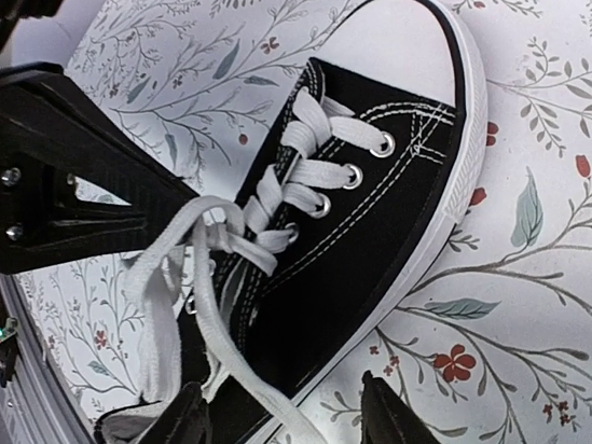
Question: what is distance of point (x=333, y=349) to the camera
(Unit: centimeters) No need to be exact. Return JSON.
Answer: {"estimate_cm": 13}

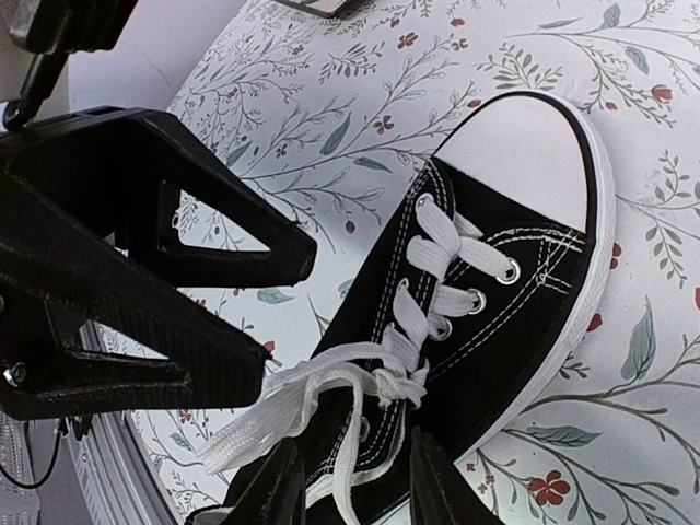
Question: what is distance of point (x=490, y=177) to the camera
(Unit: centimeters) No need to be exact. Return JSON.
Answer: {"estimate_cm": 13}

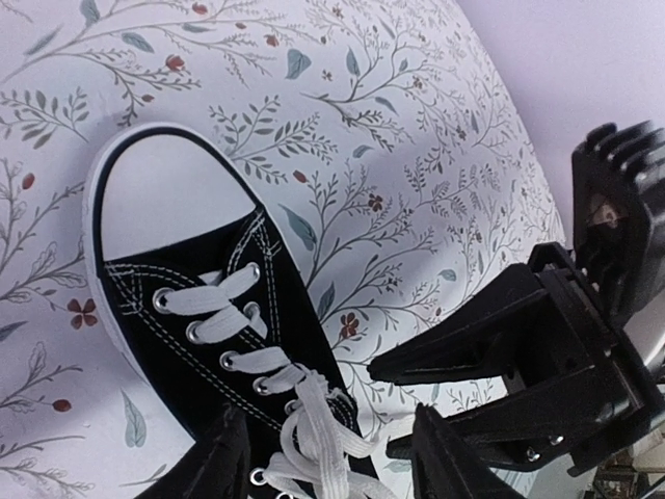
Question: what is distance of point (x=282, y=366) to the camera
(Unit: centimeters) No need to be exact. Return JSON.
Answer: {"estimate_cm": 13}

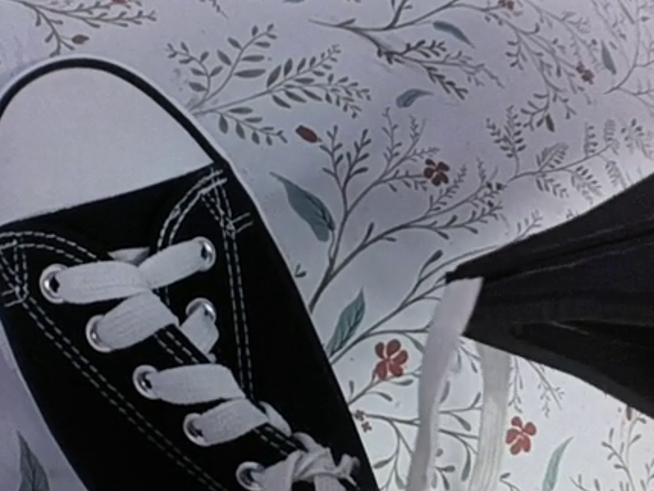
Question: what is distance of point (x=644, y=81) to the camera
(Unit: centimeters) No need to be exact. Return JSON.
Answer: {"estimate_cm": 36}

